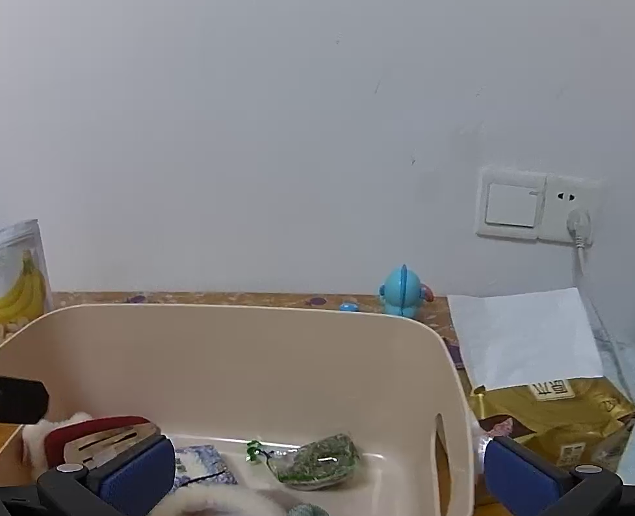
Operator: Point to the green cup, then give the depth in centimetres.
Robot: Green cup not visible.
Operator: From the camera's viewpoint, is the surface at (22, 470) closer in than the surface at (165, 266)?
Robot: Yes.
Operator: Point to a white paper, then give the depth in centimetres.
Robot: (526, 336), 34 centimetres
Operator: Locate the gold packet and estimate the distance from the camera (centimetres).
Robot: (556, 411), 29 centimetres
